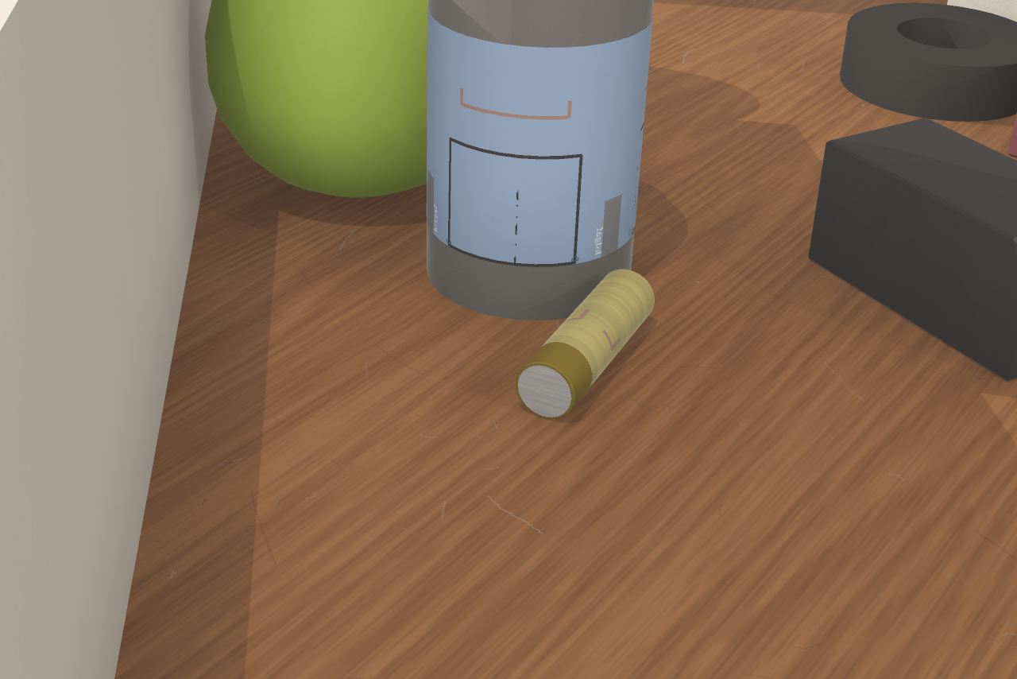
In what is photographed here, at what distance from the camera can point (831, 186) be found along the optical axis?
1.255 ft

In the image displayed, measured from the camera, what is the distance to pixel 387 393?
1.096 ft

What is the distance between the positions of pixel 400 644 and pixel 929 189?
17.7 centimetres

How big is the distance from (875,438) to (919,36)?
24.5 cm

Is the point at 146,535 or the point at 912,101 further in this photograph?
the point at 912,101

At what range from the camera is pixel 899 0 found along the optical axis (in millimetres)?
598

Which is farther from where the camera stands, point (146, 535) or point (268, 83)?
point (268, 83)

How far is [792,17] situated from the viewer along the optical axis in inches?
22.62

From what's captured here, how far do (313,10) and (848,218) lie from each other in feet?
0.482

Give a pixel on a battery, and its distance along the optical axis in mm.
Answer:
(585, 344), 330 mm

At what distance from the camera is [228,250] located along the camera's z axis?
1.284 feet

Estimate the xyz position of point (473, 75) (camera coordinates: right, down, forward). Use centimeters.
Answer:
(-0.8, -6.1, 33.7)

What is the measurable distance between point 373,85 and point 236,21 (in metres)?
0.041

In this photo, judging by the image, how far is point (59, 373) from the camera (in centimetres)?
21.3

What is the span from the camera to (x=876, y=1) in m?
0.596

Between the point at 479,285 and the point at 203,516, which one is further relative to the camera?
the point at 479,285

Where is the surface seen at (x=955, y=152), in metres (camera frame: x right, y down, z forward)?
(0.114, -0.048, 0.376)

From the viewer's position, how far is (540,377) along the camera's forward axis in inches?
12.69
